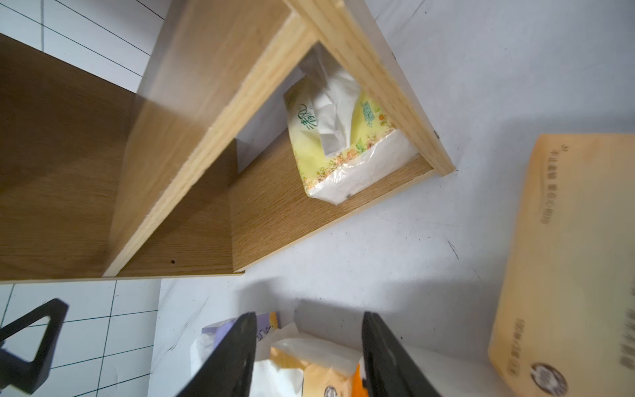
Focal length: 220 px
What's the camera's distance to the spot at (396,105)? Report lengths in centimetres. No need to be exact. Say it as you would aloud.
eleven centimetres
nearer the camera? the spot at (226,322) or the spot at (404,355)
the spot at (404,355)
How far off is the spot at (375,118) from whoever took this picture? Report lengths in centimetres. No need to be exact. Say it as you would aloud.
fifteen centimetres
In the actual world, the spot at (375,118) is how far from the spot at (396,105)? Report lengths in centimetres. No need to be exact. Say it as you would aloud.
five centimetres
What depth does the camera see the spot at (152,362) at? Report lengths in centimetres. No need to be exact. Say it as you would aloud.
fifty-six centimetres
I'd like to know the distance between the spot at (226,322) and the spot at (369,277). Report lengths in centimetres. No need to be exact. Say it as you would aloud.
eighteen centimetres
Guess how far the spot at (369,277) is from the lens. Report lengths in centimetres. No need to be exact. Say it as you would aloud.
twenty-one centimetres
